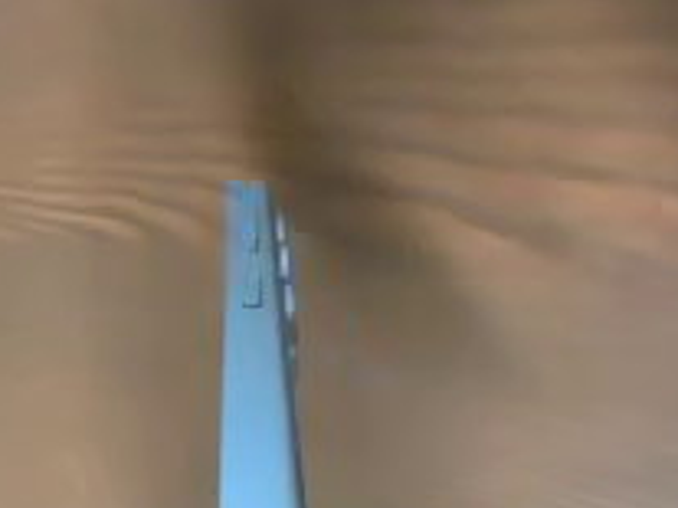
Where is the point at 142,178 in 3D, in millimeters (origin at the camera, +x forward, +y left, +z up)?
(463, 87, 33)

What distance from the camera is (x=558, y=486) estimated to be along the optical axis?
11.42 inches

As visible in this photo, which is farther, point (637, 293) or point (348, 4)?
point (348, 4)

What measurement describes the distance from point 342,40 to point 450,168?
0.066 metres

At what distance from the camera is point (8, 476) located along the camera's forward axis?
61.2cm

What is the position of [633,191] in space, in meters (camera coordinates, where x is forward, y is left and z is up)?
(0.267, -0.071, 0.015)

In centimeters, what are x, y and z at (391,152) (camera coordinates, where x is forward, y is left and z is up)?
(33.5, -1.5, 3.2)

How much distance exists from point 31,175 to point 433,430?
12.56 inches

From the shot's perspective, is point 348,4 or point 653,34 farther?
point 348,4

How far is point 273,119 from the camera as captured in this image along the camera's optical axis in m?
0.384

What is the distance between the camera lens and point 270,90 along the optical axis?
38.5 centimetres

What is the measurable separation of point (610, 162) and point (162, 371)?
24.6 cm

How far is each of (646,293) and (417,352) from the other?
3.34 inches

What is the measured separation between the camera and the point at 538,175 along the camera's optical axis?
0.290 m

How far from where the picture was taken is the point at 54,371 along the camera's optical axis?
548 millimetres

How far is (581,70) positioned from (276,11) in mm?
137

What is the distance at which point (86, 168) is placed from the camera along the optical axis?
0.508 m

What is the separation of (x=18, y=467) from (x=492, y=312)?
15.16 inches

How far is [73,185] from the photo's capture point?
519 mm

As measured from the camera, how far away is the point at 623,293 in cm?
27.0
